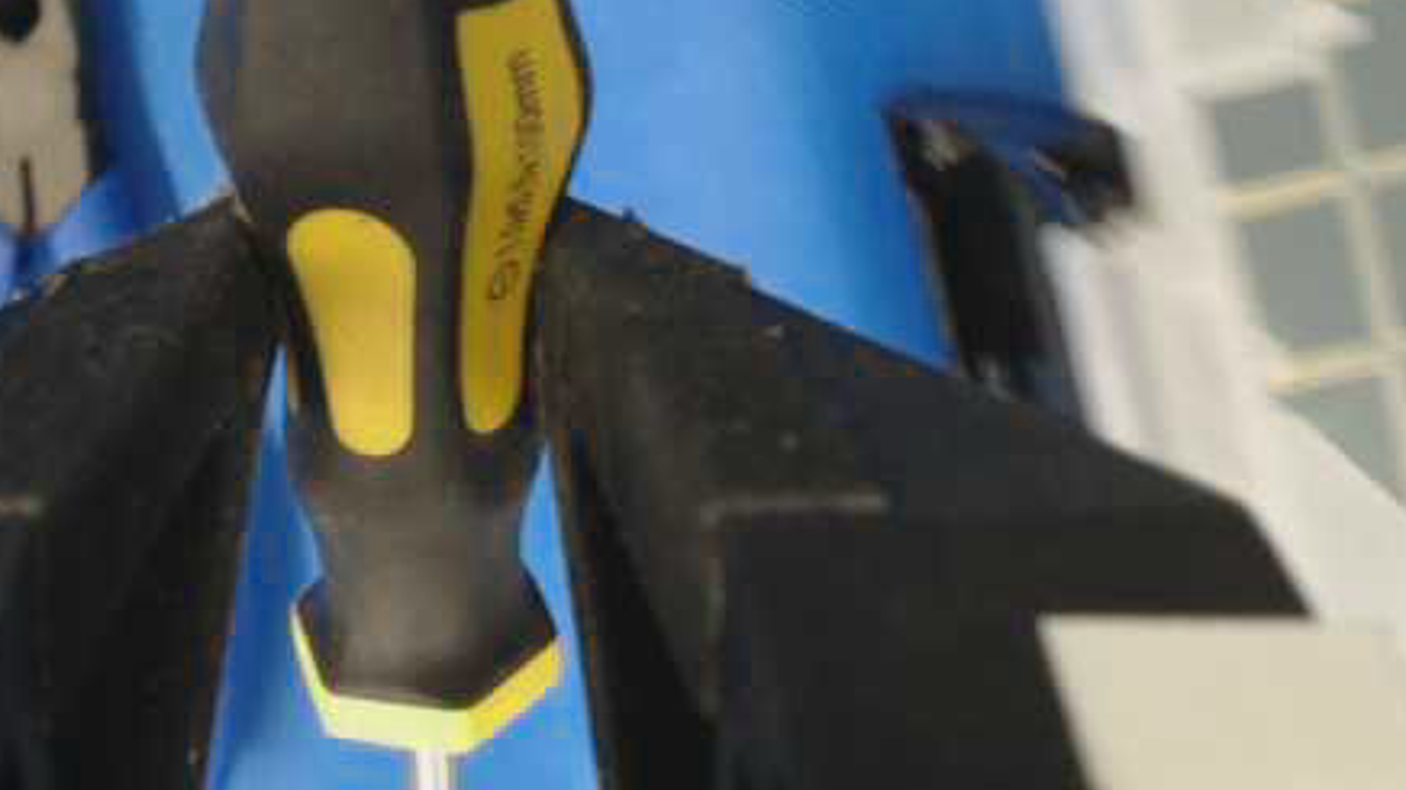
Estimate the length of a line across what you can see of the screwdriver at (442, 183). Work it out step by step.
Real size ≈ 2.1 cm
Endpoints: (230, 183), (565, 183)
Size in pixels = 565 − 230 = 335 px
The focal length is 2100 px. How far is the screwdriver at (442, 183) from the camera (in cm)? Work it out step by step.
Distance = focal length × real size ÷ size in pixels = 2100 × 2.1 ÷ 335 = 13.2 cm
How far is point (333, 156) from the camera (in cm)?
12.4
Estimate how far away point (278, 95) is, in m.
0.122
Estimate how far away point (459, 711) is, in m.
0.151
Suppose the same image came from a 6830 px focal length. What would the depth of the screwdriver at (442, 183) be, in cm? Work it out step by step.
Distance = focal length × real size ÷ size in pixels = 6830 × 2.1 ÷ 335 = 42.8 cm
